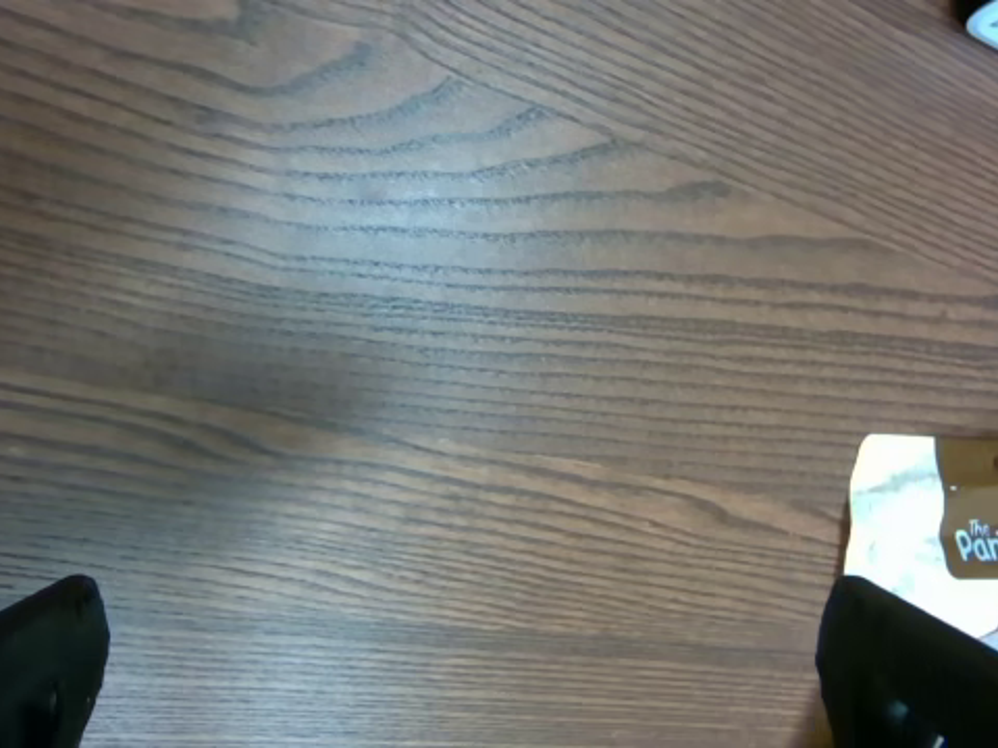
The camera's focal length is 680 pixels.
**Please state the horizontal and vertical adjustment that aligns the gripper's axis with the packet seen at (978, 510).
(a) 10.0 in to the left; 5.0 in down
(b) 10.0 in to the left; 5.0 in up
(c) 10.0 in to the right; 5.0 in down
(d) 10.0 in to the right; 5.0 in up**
c

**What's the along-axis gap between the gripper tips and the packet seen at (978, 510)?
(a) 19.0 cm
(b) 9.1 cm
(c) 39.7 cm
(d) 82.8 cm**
a

